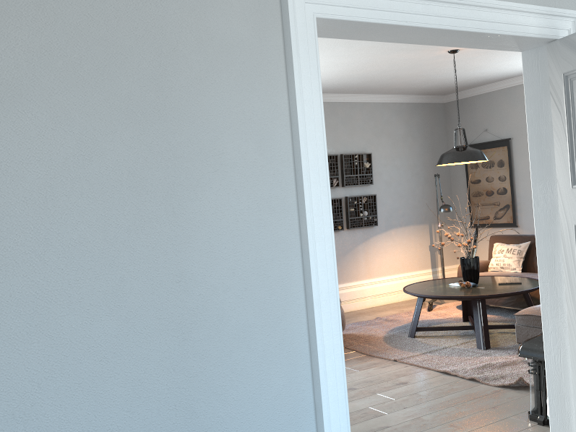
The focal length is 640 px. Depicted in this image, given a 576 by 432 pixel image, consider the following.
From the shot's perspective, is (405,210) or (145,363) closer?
(145,363)

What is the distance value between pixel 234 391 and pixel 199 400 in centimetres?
12

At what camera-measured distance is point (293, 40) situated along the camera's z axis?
7.14 feet

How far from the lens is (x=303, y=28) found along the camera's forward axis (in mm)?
2225

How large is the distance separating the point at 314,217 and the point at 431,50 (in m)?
4.33

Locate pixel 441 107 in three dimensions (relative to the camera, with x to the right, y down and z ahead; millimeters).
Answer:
(2166, -1532, 9081)

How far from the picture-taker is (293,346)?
219cm

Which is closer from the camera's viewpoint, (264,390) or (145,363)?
(145,363)

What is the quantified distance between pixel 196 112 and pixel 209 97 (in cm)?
7

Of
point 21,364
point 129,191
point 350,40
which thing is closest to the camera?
point 21,364

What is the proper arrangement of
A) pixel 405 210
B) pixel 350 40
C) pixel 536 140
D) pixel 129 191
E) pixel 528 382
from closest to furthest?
pixel 129 191 < pixel 536 140 < pixel 528 382 < pixel 350 40 < pixel 405 210

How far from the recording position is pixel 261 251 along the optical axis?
214cm

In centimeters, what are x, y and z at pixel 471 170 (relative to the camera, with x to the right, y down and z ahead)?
(249, -62, 874)

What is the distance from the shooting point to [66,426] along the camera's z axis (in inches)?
70.4

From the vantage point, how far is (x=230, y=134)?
6.86 feet

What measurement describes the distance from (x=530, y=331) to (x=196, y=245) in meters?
3.83

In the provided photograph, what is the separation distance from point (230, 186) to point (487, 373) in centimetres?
347

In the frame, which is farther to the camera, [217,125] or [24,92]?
[217,125]

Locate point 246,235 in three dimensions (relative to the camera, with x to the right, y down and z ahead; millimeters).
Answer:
(-136, 63, 2110)

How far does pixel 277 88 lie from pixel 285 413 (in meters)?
1.11

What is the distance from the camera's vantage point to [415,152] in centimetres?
880

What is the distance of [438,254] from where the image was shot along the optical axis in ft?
29.4

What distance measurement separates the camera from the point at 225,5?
209 centimetres
